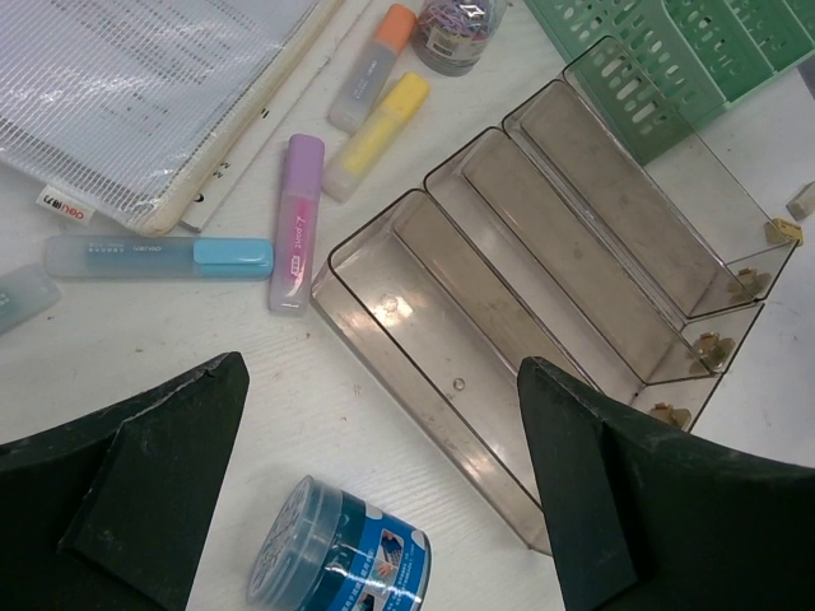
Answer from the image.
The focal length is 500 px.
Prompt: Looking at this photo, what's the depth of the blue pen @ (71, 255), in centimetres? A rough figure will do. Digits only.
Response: 27

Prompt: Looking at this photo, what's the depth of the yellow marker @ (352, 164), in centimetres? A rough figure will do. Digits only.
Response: 34

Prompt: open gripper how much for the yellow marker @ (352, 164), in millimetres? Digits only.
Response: 23

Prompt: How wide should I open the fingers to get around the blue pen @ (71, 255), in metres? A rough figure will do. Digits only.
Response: 0.02

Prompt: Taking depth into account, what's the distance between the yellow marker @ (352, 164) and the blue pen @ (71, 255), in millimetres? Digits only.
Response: 177

